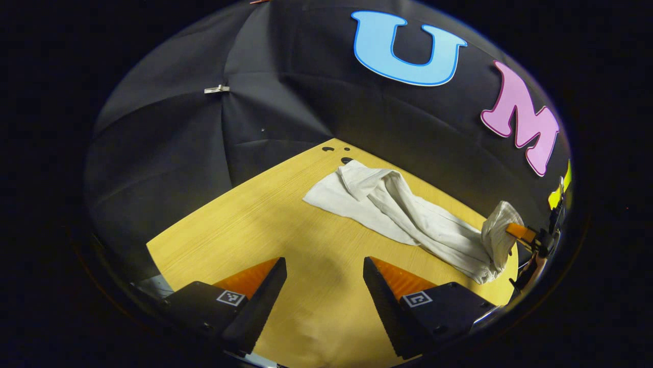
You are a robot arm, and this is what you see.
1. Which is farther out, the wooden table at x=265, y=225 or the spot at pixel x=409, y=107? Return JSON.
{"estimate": "spot at pixel x=409, y=107"}
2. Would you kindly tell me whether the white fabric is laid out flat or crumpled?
It is crumpled, with loose folds and a bunched end.
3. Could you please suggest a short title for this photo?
Gripper view of a tabletop
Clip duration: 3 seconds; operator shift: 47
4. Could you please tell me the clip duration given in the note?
3 seconds
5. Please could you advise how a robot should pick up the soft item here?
Pinch a raised fold gently and lift slowly so the fabric doesn't snag or drag.
